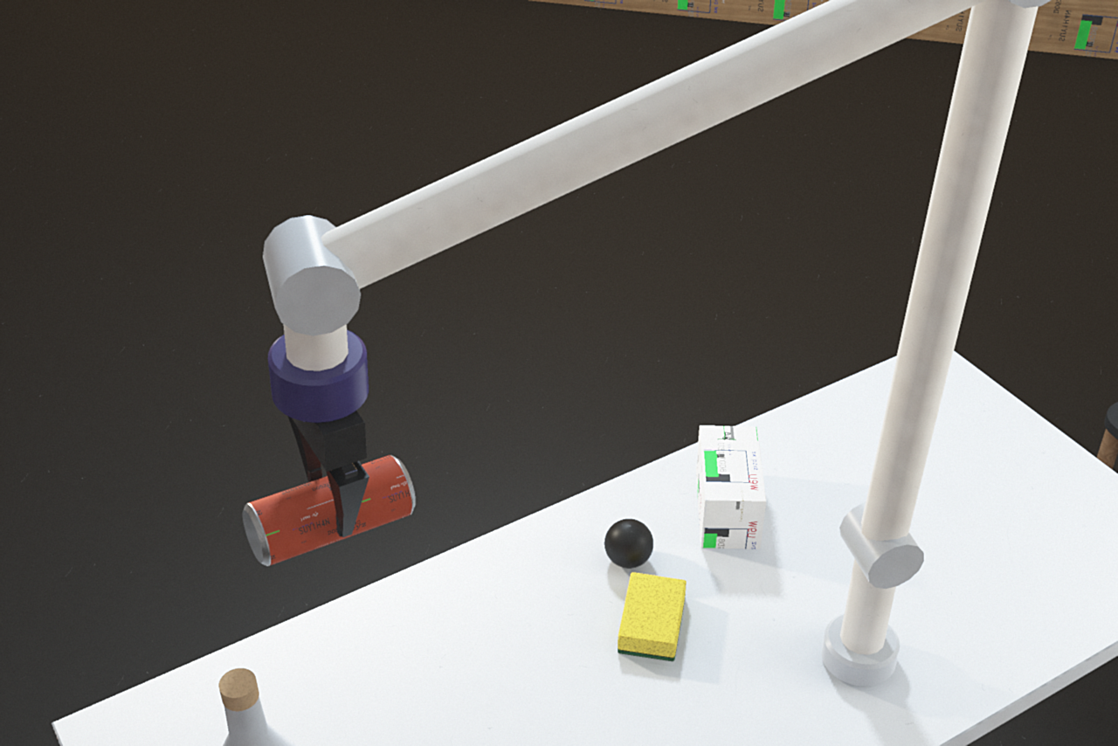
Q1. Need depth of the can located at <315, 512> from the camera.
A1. 1.15m

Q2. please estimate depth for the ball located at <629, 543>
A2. 1.60m

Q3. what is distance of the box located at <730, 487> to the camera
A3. 1.63m

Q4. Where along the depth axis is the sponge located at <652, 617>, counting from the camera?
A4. 1.55m

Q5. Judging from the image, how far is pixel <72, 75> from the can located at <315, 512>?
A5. 3.35m

